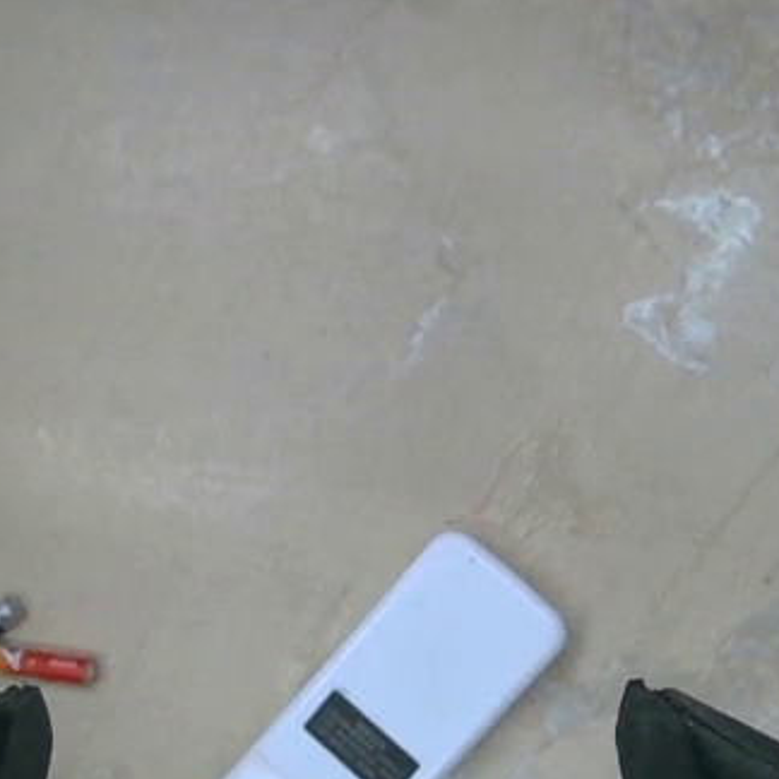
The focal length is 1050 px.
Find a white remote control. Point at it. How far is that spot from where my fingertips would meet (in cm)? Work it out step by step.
Where the fingertips would meet: pixel (333, 695), depth ~ 14.8 cm
White remote control: pixel (458, 640), depth ~ 33.2 cm
Forward = object depth - fingertip depth = 33.2 - 14.8 = 18.4 cm
Right of the fingertips ~ 3.7 cm
Down from the fingertips ~ 1.5 cm
Total distance = sqrt(forward**2 + right**2 + down**2) = sqrt(18.4**2 + 3.7**2 + 1.5**2) = 18.8 cm
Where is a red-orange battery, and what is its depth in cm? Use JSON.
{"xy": [25, 662], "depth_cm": 37.4}
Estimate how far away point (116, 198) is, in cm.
38.6
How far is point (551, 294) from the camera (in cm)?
34.9
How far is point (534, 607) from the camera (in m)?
0.33
